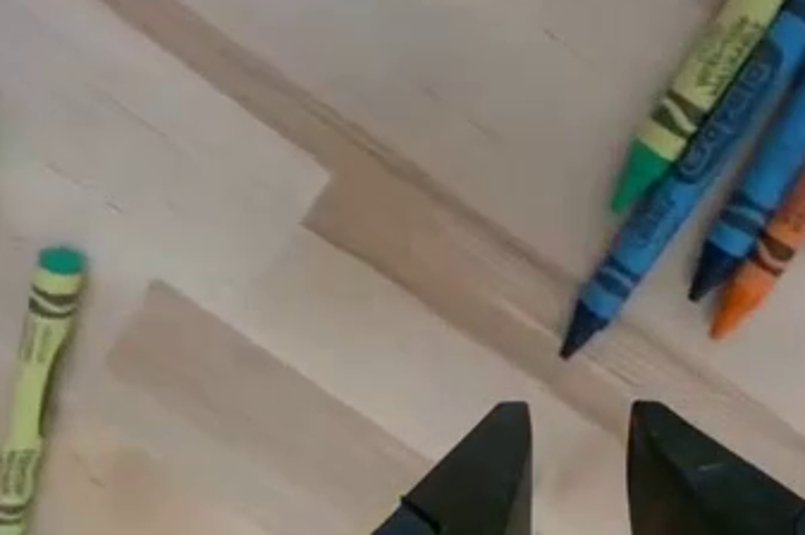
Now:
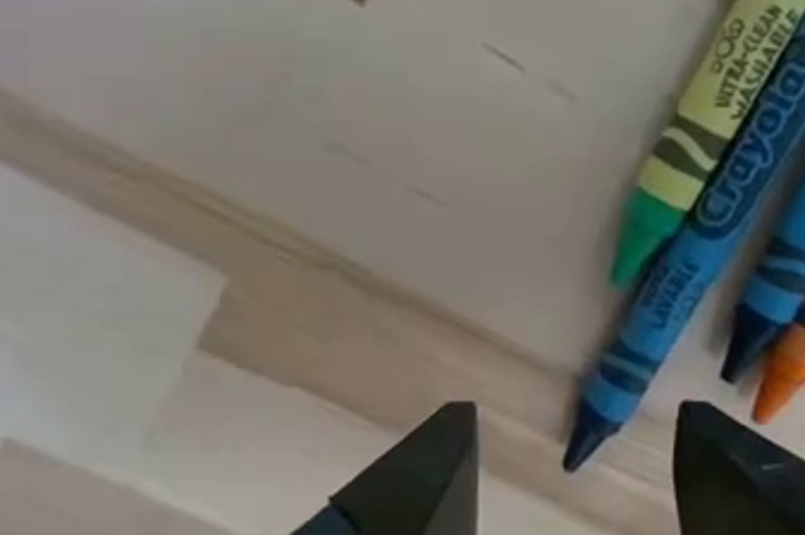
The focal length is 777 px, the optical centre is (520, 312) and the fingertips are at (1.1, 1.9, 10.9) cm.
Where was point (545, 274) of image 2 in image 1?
[563, 199]
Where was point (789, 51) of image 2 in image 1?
[755, 51]
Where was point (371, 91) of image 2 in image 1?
[455, 51]
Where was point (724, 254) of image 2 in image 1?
[697, 196]
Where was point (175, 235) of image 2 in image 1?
[300, 137]
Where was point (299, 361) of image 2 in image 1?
[371, 242]
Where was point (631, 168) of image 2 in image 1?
[633, 125]
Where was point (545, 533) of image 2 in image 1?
[540, 410]
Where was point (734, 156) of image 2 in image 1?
[709, 124]
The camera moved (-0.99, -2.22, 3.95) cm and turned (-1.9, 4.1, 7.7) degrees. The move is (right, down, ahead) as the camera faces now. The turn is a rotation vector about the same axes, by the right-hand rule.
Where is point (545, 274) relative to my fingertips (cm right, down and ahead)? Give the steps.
In image 1: (563, 199)
Lens distortion: small
Without the rotation = (563, 199) rotated by (1.9, -4.1, -7.7) degrees = (490, 172)
Disparity in y = 172 - 274 = -102 px
Pixels from centre = 172 - 312 = -140 px
Depth = (focal length * move down - pixels from centre * move ahead) / disparity = (777 * (-2.22) - (-140) * 3.95) / (-102) = (-1724.94 - (-553)) / (-102) = -1171.94 / (-102) = 11.5 cm
Right of the camera = (x - centre x) * depth / focal length = (545 - 520) * 11.5 / 777 = 0.4 cm
Down from the camera = (y - centre y) * depth / focal length = (274 - 312) * 11.5 / 777 = -0.6 cm
From the fingertips = (right, down, depth) - fingertips = (0.4, -0.6, 11.5) - (1.1, 1.9, 10.9) = (-0.7, -2.5, 0.6) cm
Would closing now pinch that exact spot? no
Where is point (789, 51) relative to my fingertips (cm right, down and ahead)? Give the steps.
In image 1: (755, 51)
Lens distortion: small
Without the rotation = (755, 51) rotated by (1.9, -4.1, -7.7) degrees = (660, 1)
Disparity in x = 660 - 789 = -129 px
Pixels from centre = 660 - 520 = 140 px
Depth = (focal length * move right - pixels from centre * move ahead) / disparity = (777 * (-0.99) - 140 * 3.95) / (-129) = (-769.23 - 553) / (-129) = -1322.23 / (-129) = 10.2 cm
Right of the camera = (x - centre x) * depth / focal length = (789 - 520) * 10.2 / 777 = 3.5 cm
Down from the camera = (y - centre y) * depth / focal length = (51 - 312) * 10.2 / 777 = -3.4 cm
From the fingertips = (right, down, depth) - fingertips = (3.5, -3.4, 10.2) - (1.1, 1.9, 10.9) = (2.4, -5.3, -0.7) cm
Would closing now pinch that exact spot? no
